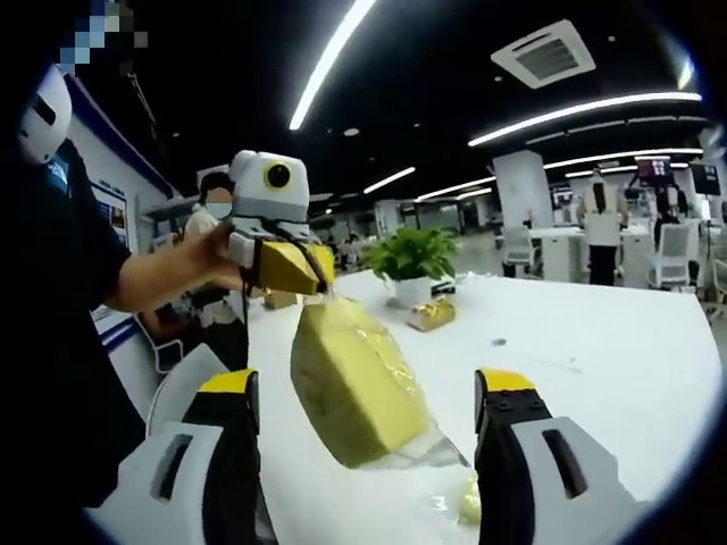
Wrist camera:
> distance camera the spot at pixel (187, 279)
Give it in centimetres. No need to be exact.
I'd say 23 centimetres.
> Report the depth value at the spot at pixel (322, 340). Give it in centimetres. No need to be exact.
I'd estimate 10 centimetres.
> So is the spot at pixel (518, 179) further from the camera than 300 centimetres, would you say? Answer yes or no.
Yes
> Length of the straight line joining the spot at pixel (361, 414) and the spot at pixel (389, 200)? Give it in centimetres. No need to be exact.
~539 centimetres
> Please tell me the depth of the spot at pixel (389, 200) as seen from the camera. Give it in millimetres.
About 5204 millimetres.
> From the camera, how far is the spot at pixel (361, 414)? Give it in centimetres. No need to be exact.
Estimated at 8 centimetres.
